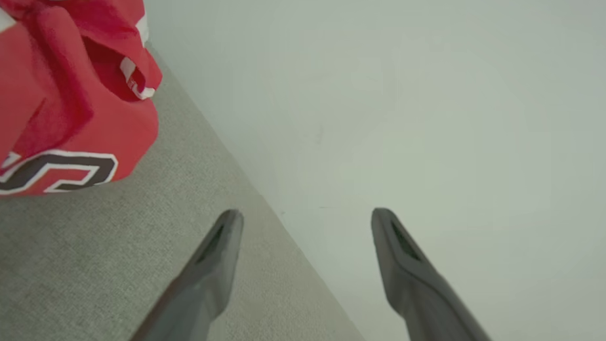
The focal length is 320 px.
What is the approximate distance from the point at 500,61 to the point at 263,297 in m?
0.600

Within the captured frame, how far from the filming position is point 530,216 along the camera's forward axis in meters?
0.750

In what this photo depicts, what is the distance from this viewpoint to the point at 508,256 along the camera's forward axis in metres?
0.803

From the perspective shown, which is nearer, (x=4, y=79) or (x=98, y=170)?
(x=4, y=79)

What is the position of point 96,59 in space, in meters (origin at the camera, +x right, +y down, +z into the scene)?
(-0.125, -0.068, 0.196)

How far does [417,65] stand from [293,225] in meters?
0.434

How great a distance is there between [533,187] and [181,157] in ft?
2.506

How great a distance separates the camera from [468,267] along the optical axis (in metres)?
0.819

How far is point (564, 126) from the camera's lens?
65.5 cm

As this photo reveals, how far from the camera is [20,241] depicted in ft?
0.467

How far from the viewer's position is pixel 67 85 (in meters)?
0.151

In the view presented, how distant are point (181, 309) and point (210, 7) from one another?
1.981 feet

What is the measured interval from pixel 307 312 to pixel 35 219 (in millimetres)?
321

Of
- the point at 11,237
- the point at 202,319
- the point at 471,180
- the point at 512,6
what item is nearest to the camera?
the point at 202,319

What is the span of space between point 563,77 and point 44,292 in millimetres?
815

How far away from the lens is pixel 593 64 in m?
0.604

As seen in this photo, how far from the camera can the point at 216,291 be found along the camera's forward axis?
0.260 feet

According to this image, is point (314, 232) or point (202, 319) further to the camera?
point (314, 232)

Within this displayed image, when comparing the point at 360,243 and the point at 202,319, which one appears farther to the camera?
the point at 360,243

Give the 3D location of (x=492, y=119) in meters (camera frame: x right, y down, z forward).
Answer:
(0.382, -0.103, 0.651)

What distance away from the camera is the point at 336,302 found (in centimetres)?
53.9

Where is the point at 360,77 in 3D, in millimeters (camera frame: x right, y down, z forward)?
(109, -175, 618)

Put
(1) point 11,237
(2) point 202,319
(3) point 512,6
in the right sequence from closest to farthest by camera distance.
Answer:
1. (2) point 202,319
2. (1) point 11,237
3. (3) point 512,6
